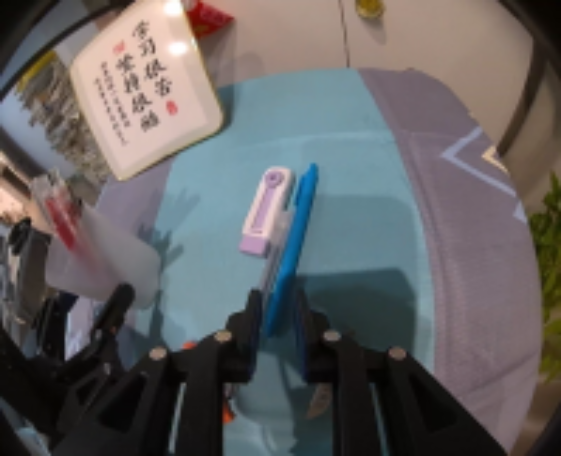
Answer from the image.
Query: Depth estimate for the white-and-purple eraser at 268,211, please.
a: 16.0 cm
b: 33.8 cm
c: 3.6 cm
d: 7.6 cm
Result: a
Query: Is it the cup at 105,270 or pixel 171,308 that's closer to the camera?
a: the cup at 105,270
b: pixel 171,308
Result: a
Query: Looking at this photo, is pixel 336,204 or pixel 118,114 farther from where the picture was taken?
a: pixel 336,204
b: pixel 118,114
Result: b
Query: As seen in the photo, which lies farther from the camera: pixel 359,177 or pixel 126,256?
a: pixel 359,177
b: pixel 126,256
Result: a
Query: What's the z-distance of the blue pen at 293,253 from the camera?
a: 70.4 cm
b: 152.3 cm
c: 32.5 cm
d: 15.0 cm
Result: d
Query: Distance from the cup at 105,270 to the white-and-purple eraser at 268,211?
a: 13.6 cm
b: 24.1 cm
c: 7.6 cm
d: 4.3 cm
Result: a
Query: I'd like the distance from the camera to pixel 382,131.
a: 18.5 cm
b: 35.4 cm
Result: a
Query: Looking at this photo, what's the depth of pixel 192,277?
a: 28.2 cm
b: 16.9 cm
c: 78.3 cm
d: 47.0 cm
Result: b
